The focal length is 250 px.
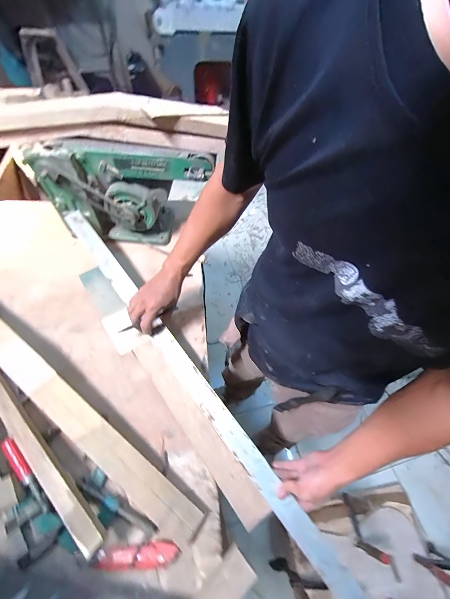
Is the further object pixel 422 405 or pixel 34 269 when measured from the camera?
pixel 34 269

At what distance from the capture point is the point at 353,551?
0.841 metres

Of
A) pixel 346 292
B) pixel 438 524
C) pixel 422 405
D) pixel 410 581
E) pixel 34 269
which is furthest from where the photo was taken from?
pixel 438 524

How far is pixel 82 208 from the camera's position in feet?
2.265

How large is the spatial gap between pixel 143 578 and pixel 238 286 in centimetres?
132.1

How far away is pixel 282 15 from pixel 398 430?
1.557 feet

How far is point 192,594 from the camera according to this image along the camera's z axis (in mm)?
395

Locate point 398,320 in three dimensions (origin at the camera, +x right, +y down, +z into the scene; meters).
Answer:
(0.148, 0.019, 0.213)

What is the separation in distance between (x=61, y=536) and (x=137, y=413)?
224 millimetres

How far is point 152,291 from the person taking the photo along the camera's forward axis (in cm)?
53.7

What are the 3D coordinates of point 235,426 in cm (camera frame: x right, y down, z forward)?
(2.2, 26.4, 50.5)

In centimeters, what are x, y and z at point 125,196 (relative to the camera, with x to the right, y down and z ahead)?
(-25.8, -26.6, 67.5)

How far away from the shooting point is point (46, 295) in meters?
0.671

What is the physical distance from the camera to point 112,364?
0.606 m

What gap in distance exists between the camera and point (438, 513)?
3.289 feet

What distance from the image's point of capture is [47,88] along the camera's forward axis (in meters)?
1.296

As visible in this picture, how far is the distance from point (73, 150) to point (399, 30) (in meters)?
0.641

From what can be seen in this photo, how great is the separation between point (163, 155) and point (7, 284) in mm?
539

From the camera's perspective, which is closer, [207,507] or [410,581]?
[207,507]

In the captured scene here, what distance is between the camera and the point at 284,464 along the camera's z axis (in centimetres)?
48.8

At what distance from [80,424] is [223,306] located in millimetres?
1077

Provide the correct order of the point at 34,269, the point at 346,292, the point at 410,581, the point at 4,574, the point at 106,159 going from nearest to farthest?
the point at 346,292 → the point at 4,574 → the point at 106,159 → the point at 34,269 → the point at 410,581

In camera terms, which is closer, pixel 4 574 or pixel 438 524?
pixel 4 574
